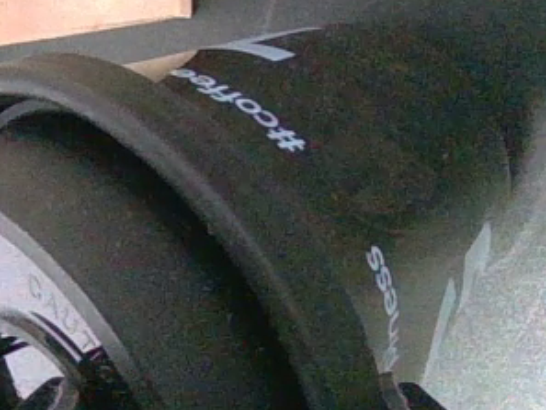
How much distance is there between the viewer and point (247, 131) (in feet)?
0.323

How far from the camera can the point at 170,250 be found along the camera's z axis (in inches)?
3.26

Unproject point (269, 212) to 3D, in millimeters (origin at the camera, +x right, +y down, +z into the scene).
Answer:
(-1, 1, 84)

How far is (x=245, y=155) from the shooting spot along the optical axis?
0.088 m

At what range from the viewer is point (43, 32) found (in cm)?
15.0

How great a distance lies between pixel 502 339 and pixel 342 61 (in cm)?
8.6

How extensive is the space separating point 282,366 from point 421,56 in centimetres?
8.1

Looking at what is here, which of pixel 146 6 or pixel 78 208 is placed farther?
pixel 146 6

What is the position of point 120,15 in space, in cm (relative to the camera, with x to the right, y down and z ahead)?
(-3.6, -4.5, 16.6)

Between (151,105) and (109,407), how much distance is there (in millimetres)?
37

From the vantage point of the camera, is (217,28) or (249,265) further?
(217,28)

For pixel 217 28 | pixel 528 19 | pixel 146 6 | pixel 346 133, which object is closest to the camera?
pixel 346 133

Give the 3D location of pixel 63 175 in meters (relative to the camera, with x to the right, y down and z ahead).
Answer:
(-0.025, -0.004, 0.085)

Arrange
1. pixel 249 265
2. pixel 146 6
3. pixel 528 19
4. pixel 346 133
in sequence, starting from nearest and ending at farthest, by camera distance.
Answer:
pixel 249 265 → pixel 346 133 → pixel 528 19 → pixel 146 6

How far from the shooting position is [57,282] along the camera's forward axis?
0.262 feet

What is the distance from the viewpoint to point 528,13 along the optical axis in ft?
0.487

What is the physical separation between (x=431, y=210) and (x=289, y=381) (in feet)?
0.143

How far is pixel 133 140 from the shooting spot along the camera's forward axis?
84 mm

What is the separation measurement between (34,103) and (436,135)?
0.225ft

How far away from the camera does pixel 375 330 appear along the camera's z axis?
0.330 ft

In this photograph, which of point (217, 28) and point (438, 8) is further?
point (217, 28)

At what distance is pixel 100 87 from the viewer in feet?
0.288

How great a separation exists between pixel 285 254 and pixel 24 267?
1.27 inches
